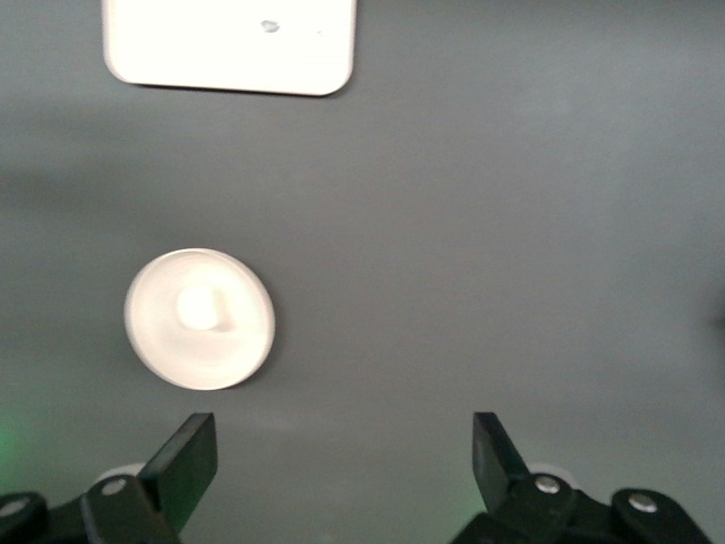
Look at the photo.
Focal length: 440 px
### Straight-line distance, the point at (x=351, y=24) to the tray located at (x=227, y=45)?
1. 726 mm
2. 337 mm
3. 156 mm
3

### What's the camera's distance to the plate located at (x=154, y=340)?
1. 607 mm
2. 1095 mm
1

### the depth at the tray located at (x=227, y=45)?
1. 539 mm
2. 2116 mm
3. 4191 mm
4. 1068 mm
1

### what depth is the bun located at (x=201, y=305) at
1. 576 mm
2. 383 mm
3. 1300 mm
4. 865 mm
1

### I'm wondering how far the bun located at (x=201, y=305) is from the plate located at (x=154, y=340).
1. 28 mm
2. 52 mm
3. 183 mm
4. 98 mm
4

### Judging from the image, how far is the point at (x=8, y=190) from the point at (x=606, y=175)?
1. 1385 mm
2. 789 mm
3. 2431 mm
2

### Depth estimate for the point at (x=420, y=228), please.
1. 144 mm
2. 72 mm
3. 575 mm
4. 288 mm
3

